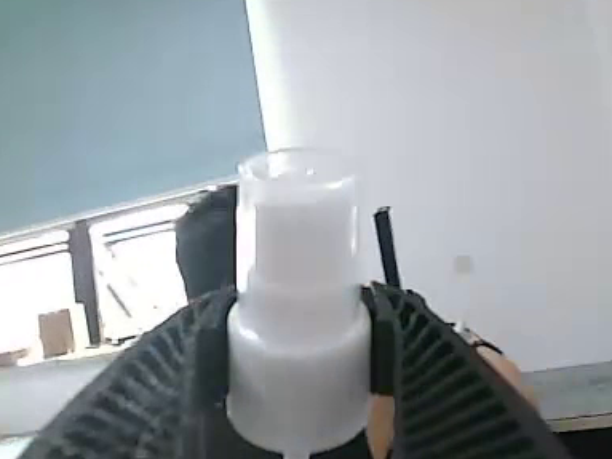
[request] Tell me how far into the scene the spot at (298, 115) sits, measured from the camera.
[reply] Looks like 2.12 metres.
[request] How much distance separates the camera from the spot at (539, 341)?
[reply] Looks like 1.88 metres.
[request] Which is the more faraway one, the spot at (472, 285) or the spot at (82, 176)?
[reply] I think the spot at (82, 176).
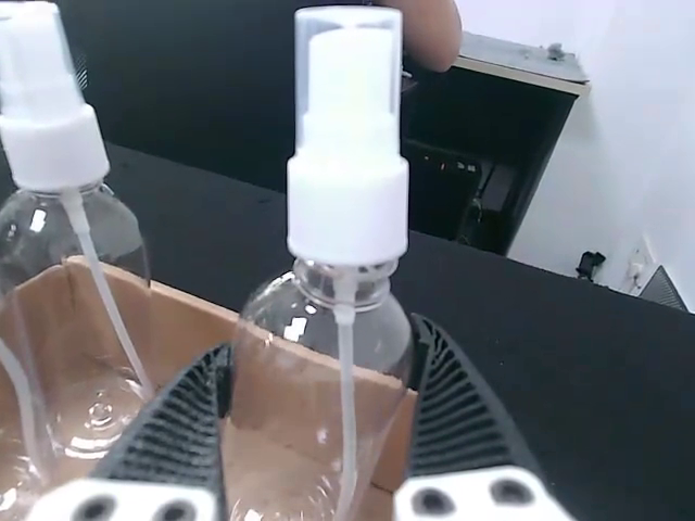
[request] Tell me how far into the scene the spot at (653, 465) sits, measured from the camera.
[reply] Looks like 0.21 metres.
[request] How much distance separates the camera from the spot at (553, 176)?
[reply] Looks like 1.42 metres.
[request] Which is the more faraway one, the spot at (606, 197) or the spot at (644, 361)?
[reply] I think the spot at (606, 197).
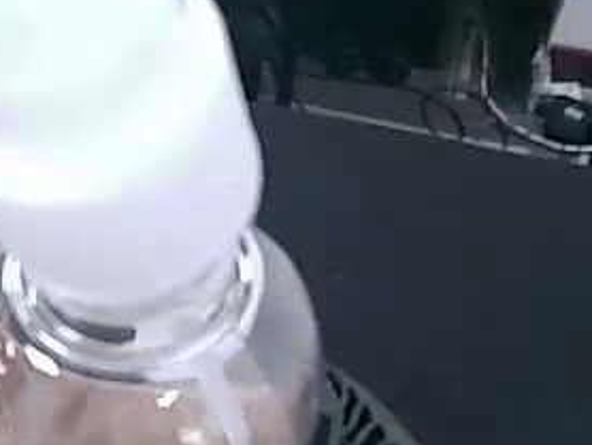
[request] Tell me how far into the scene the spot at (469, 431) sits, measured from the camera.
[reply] Looks like 0.34 metres.
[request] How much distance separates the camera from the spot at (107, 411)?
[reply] Looks like 0.10 metres.
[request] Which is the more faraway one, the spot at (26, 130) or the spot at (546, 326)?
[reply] I think the spot at (546, 326).
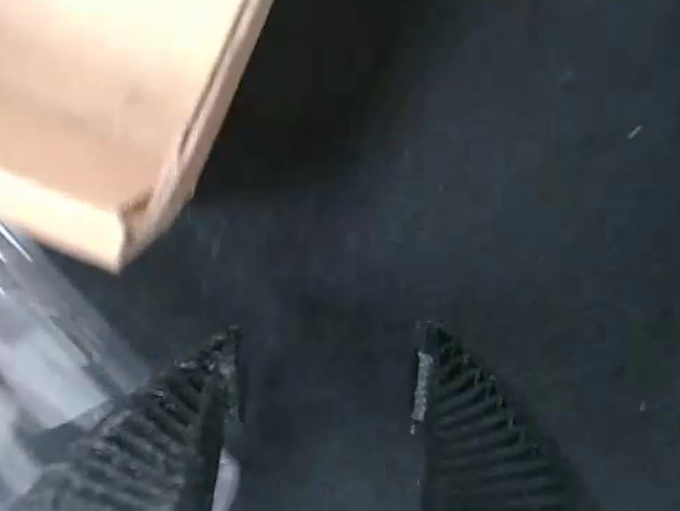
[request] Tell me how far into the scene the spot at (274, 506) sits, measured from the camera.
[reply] Looks like 0.15 metres.
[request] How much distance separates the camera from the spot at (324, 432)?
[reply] Looks like 0.14 metres.
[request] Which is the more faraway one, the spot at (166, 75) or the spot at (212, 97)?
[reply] I think the spot at (166, 75).
